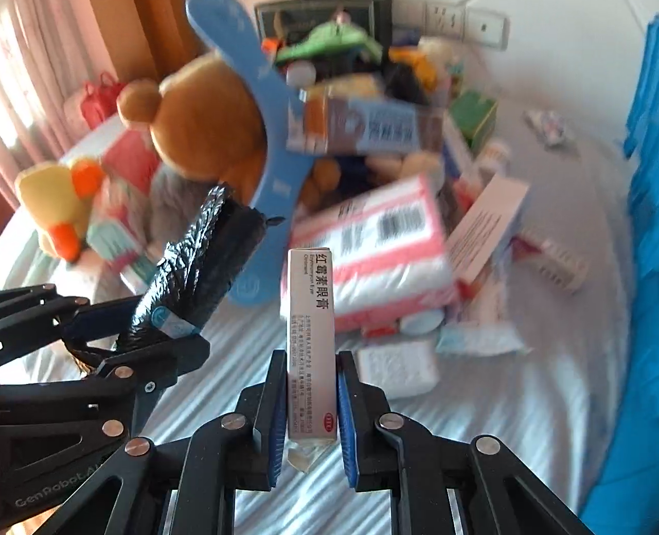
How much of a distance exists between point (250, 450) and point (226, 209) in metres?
0.101

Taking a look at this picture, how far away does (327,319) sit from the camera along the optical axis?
0.367ft

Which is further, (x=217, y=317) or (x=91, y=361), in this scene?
(x=217, y=317)

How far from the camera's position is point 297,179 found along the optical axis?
240mm

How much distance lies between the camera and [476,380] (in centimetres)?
21.1

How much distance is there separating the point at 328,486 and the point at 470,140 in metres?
0.368

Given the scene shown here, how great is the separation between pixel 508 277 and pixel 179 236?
0.304m

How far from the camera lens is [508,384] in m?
0.205

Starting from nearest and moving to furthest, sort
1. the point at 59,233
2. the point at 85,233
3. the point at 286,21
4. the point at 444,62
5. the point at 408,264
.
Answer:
1. the point at 408,264
2. the point at 59,233
3. the point at 85,233
4. the point at 444,62
5. the point at 286,21

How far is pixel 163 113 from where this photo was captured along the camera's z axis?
201 mm

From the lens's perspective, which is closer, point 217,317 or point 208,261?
point 208,261

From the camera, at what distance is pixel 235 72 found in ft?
0.673

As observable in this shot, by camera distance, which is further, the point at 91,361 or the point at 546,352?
the point at 546,352

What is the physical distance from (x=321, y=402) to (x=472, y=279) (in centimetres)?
16.5

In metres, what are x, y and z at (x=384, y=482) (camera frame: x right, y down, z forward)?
(0.014, 0.052, 0.063)

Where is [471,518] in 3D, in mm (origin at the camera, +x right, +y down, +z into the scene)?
(34, 58, 51)

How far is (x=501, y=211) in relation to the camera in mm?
248

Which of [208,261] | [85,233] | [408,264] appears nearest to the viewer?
[208,261]

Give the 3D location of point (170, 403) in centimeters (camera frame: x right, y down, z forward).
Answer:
(-12.7, 10.9, 21.6)

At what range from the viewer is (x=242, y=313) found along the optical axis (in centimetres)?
26.4

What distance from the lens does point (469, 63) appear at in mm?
534

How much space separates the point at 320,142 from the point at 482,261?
15.1cm

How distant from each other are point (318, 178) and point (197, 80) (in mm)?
128
